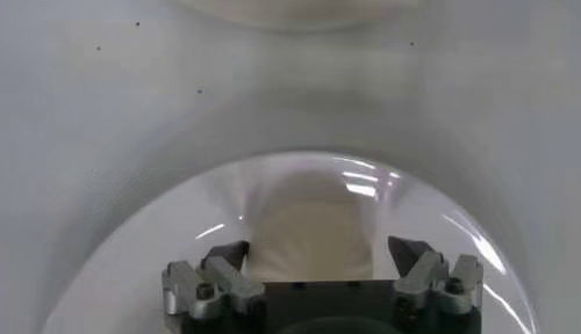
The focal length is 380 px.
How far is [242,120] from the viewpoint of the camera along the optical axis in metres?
0.26

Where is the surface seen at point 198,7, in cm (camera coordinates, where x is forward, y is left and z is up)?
(26.3, 6.3, 10.9)

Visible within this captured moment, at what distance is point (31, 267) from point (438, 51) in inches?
12.20

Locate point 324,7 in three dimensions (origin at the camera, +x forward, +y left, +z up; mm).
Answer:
(268, -24, 112)

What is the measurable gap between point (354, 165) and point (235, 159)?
80mm

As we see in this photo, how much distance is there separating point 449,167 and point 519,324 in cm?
11.6

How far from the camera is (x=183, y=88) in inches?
10.20

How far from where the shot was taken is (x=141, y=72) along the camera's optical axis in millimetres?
257

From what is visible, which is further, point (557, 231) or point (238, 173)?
point (557, 231)

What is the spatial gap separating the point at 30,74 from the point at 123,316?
164mm

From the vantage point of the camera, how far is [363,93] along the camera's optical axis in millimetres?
270

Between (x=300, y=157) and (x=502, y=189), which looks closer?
(x=300, y=157)

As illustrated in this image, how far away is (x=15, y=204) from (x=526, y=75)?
36.7 cm

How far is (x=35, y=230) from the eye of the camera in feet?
0.81

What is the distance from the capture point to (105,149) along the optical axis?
252 millimetres

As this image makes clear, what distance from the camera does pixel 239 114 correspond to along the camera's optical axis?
0.26 metres

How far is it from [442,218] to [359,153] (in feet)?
0.23

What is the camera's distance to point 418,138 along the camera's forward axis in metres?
0.27

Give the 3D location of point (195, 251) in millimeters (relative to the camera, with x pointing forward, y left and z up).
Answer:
(239, 58, -52)

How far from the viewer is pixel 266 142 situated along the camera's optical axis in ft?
0.86
